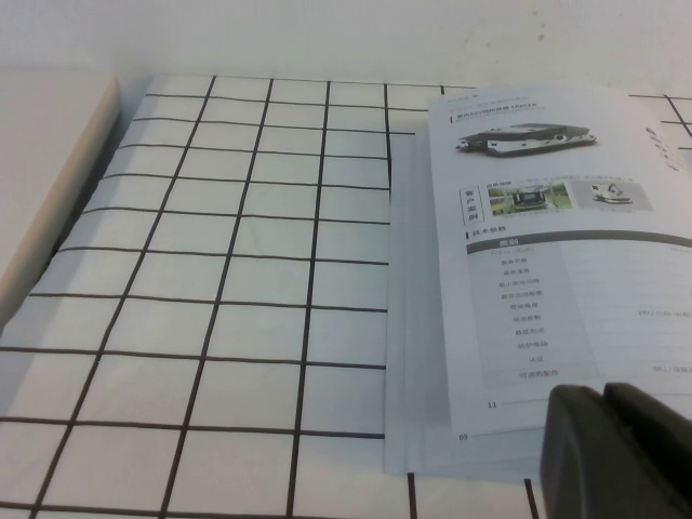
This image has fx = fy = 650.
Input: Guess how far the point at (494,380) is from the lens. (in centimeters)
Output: ~27.2 centimeters
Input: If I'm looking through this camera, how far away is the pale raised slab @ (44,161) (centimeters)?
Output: ~43.5 centimeters
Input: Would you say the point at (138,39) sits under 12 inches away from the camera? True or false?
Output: false
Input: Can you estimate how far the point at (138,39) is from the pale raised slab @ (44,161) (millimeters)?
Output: ~145 millimeters
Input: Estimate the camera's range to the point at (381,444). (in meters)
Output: ~0.290 meters
